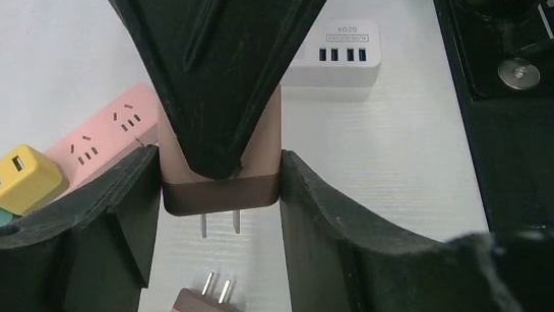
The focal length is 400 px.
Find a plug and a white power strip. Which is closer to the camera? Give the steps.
Plug: pixel (23, 181), depth ~ 26.3 cm
White power strip: pixel (341, 52), depth ~ 32.1 cm
Comparison: 26.3 < 32.1
Closer: plug
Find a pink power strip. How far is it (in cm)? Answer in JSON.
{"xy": [123, 127], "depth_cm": 32.1}
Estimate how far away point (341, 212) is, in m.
0.085
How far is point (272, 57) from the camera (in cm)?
10.5
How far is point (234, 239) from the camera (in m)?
0.294
